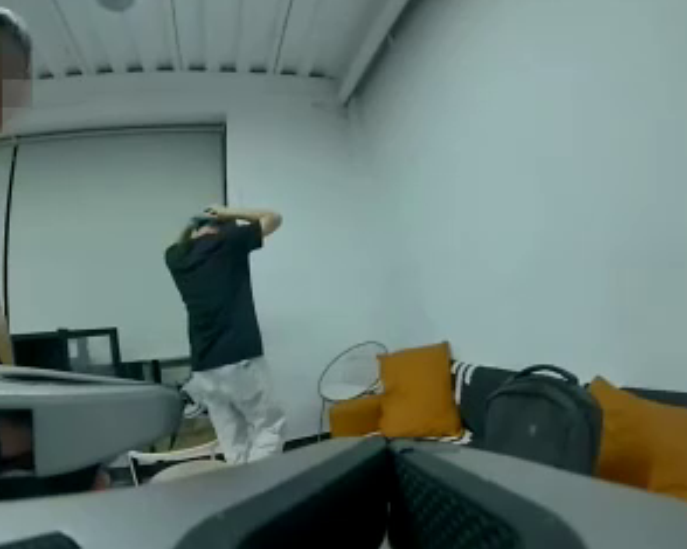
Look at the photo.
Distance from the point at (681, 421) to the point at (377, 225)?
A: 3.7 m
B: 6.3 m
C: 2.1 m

C: 2.1 m

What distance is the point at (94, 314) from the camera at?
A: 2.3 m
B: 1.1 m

A: 2.3 m

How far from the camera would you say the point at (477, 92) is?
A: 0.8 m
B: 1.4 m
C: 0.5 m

B: 1.4 m

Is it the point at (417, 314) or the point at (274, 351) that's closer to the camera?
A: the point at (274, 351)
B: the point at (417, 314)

B: the point at (417, 314)

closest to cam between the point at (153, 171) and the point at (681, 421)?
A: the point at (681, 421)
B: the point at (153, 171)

A: the point at (681, 421)

